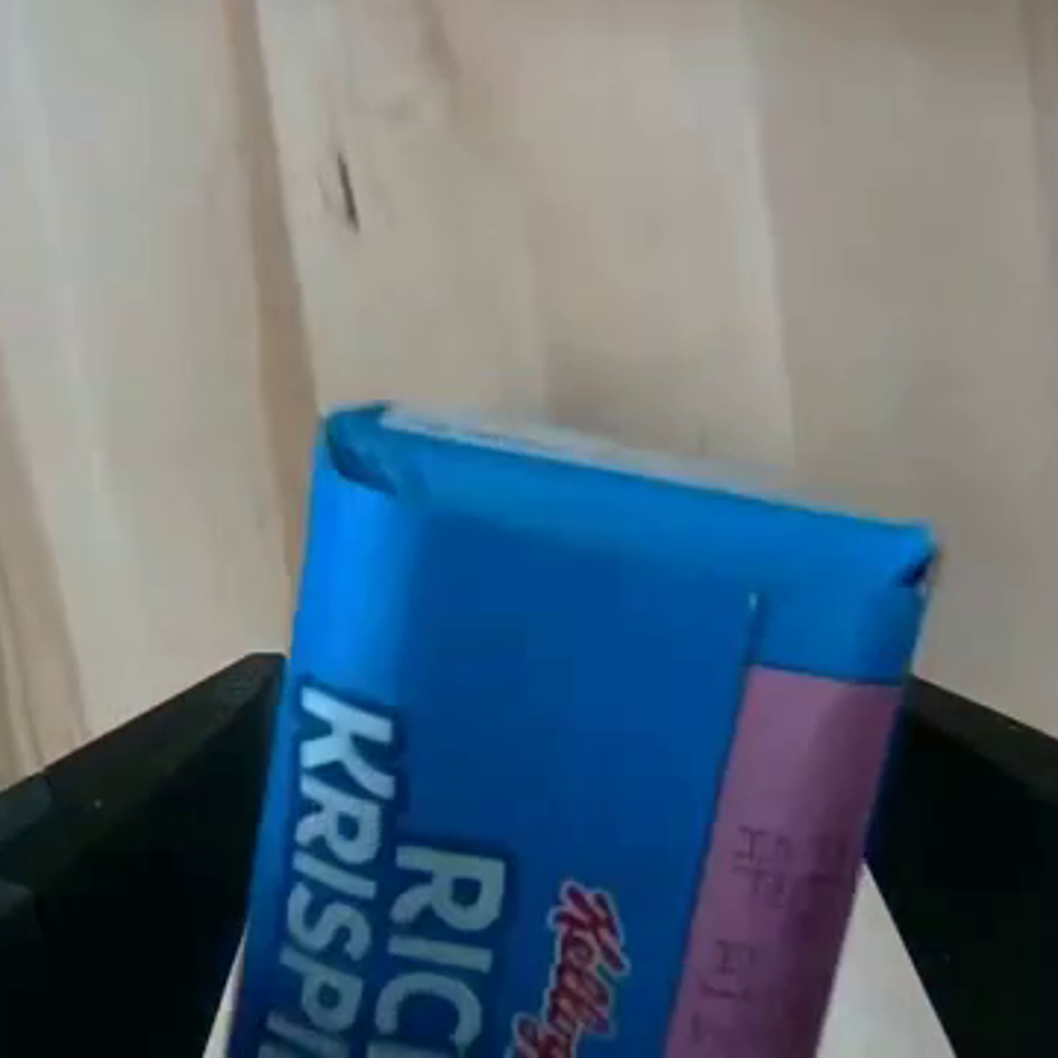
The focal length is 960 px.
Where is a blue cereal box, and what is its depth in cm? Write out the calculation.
Location: (606, 636)
Opposite edges: (278, 727), (868, 816)
Apparent span = √((868 − 278)² + (816 − 727)²) = 597 px
Actual span ≈ 3.9 cm
Distance = focal length × actual span / apparent span = 960 × 3.9 / 597 = 6.3 cm
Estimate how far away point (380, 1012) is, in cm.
6.3
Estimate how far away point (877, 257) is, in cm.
16.8
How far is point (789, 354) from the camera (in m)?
0.171
